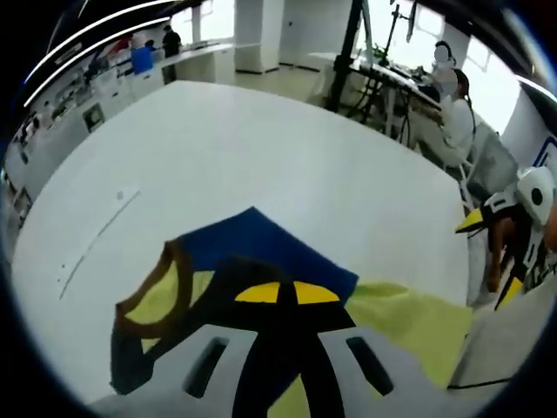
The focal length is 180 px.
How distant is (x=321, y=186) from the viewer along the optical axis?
10.65 inches

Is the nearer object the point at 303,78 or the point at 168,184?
the point at 168,184

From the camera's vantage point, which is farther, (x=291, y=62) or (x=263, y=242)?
(x=291, y=62)

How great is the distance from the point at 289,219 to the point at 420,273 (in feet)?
0.664

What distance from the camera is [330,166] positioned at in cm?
29.9

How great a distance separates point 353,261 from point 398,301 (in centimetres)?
7.9

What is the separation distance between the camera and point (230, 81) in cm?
236.8

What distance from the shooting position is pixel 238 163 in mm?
288

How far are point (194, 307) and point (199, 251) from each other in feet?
0.214

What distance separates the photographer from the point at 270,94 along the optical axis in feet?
1.557

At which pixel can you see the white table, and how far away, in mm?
(261,148), 314 mm

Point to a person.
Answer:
(452,113)

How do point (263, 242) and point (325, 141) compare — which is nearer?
point (263, 242)

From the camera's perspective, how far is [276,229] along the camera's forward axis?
21.3cm

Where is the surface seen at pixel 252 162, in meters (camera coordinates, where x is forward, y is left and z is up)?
(0.291, 0.053, 0.070)

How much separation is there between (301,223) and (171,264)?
0.168m

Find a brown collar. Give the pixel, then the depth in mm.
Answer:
(152,300), 146 mm

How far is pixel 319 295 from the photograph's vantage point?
0.092 metres

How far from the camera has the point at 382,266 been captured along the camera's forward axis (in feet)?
0.660

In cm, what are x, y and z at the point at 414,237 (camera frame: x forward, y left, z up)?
(22.9, -19.6, -4.7)
